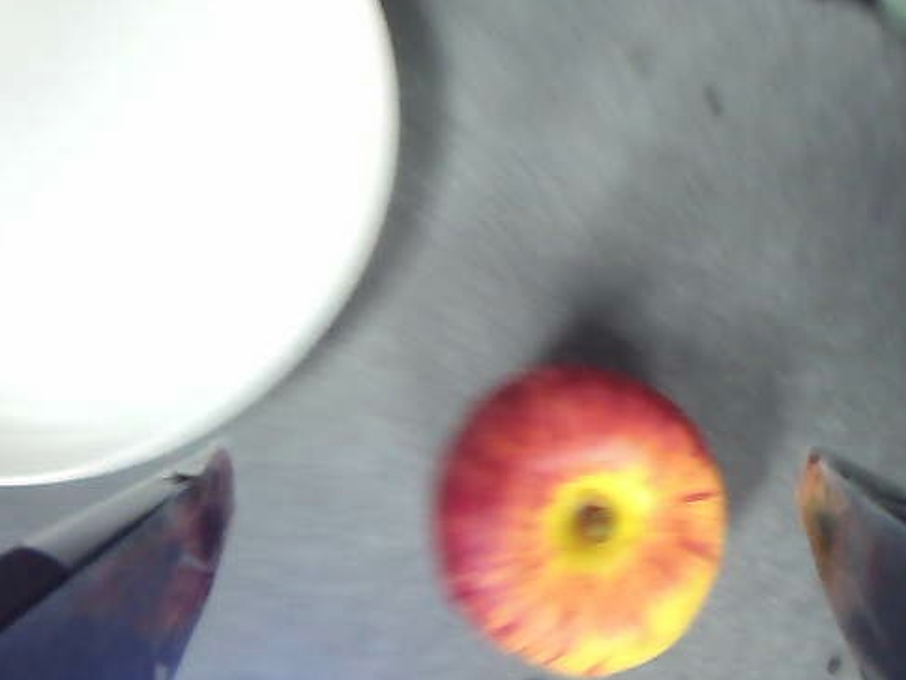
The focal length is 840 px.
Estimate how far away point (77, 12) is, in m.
0.256
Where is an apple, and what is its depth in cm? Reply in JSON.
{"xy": [584, 508], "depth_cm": 18.3}
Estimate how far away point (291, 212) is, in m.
0.242
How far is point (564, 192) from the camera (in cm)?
25.2
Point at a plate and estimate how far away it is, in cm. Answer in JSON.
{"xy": [156, 103], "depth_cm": 25.3}
